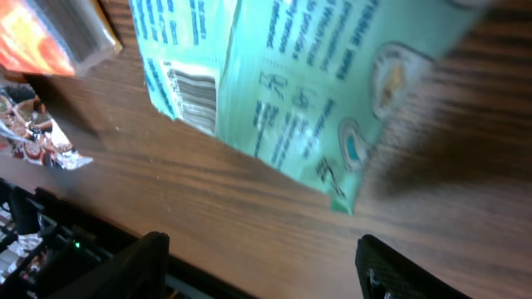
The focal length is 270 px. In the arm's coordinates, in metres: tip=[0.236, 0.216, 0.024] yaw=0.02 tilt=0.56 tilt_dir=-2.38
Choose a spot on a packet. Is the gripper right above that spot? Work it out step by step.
Packet: pixel (34, 140)
Spot straight below the gripper: (295, 181)
Error right in the image ~ -0.157 m
Error up in the image ~ -0.021 m, ignoring height (the point only appears above the landing spot because of the viewpoint)
Image right, in the arm's axes = (cos(yaw), sin(yaw)) = (cos(0.02), sin(0.02)) = (1.000, 0.020)
Image up, in the arm's axes = (-sin(yaw), cos(yaw)) = (-0.020, 1.000)
Move = error right * image right + error up * image up = -0.157 * (1.000, 0.020) + (-0.021) * (-0.020, 1.000) = (-0.157, -0.024) m
Target = tip + move = (0.236, 0.216) + (-0.157, -0.024) = (0.079, 0.192) m
Distance to move = sqrt((-0.157)**2 + (-0.024)**2) = 0.159 m
Lined up (within 0.02 m)? 0.159 >= 0.02, so no
